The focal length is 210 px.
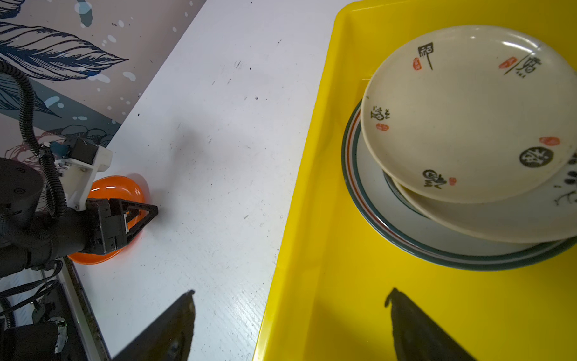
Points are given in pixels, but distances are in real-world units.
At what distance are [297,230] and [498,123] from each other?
18.6 cm

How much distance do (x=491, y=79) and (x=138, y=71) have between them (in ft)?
2.299

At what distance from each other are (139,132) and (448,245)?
1.894 ft

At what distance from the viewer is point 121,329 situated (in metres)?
0.342

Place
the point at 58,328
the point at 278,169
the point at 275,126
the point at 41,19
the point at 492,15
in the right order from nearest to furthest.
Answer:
the point at 492,15, the point at 278,169, the point at 275,126, the point at 58,328, the point at 41,19

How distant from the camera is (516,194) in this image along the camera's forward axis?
145 mm

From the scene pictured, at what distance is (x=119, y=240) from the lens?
30.3 cm

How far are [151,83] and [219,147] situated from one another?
30.7 centimetres

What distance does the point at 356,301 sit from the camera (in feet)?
0.748

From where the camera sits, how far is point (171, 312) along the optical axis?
0.079 metres

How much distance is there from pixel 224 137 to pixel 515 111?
36.1 centimetres

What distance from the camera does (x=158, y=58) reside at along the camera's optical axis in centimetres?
57.8

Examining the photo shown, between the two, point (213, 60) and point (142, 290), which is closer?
point (142, 290)

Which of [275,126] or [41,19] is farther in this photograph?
[41,19]

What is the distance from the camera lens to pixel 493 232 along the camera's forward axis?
0.143m

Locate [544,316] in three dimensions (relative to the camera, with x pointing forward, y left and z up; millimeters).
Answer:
(172, -212, -105)

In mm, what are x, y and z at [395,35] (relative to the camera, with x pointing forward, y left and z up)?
(226, -115, 145)

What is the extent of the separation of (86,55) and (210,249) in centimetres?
50.7

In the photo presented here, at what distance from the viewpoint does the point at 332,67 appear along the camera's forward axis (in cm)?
20.7

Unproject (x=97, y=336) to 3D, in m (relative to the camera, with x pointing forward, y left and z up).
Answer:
(0.366, 0.319, -0.245)

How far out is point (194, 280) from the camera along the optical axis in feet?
1.038

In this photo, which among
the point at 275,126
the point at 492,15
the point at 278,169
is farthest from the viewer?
the point at 275,126
